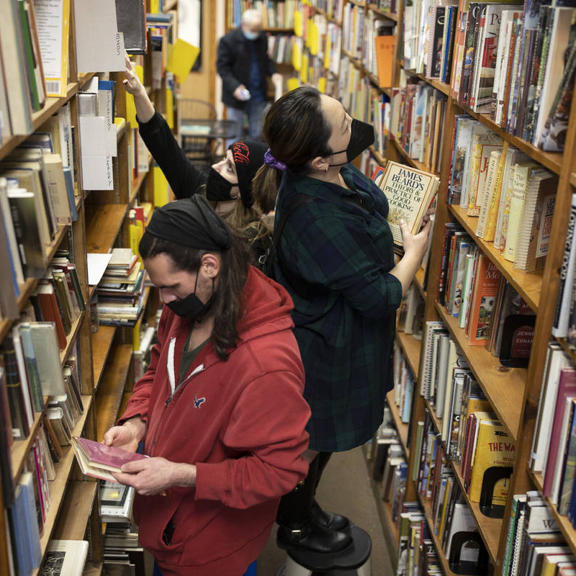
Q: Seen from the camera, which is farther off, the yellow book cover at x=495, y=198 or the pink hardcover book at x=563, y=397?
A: the yellow book cover
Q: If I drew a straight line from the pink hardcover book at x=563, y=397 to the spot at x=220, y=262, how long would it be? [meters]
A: roughly 0.62 m
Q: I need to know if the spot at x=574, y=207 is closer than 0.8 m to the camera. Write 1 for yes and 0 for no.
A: 0
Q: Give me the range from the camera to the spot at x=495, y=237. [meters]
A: roughly 2.36 m
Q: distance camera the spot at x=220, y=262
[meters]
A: roughly 2.04 m
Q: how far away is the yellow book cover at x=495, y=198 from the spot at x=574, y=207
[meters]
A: roughly 0.42 m
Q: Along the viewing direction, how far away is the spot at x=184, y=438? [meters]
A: roughly 2.10 m
